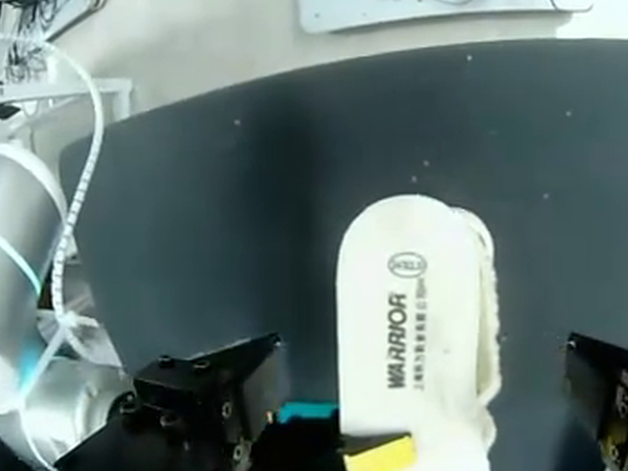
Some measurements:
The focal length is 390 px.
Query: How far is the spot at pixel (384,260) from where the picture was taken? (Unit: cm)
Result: 17.1 centimetres
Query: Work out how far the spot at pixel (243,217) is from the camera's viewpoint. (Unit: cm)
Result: 40.2 centimetres
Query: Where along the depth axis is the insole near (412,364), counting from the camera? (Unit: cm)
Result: 17.5 centimetres
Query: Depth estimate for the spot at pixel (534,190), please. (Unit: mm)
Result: 290 millimetres
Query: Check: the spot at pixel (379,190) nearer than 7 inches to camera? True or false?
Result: false
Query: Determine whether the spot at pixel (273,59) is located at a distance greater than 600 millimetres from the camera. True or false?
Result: true
